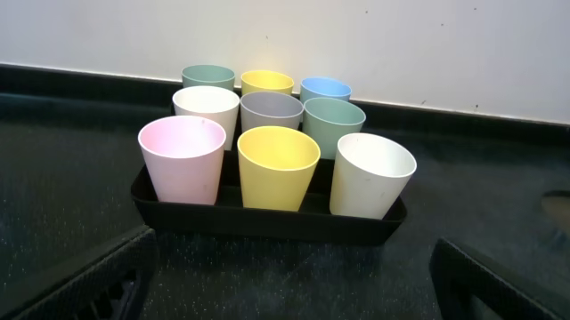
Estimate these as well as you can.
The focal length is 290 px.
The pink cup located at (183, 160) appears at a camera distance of 23.4 centimeters.
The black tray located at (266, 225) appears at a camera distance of 27.7 centimeters.
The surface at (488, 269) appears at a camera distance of 7.4 centimeters.
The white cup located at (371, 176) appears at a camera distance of 25.8 centimeters.
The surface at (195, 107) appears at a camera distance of 35.8 centimeters.
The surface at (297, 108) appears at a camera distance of 36.4 centimeters.
